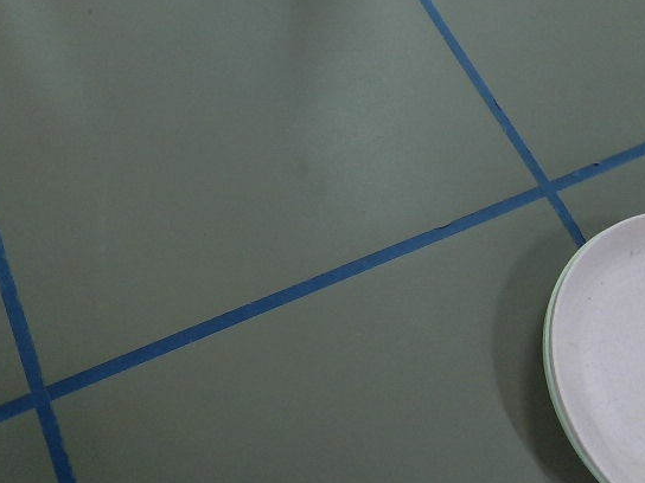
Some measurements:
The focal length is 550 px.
Relative to the camera, the spot at (288, 200) is deeper than the spot at (90, 464) by 0.081 meters.
The spot at (434, 7) appears at a camera distance of 0.502 meters.
The spot at (112, 56) lies at roughly 0.442 meters from the camera.
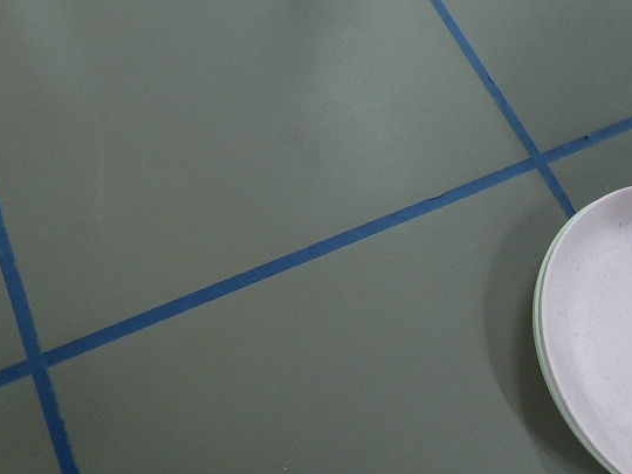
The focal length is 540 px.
The spot at (590, 363) appears at a camera distance of 0.387 meters.
The spot at (575, 453) lies at roughly 0.375 meters from the camera.
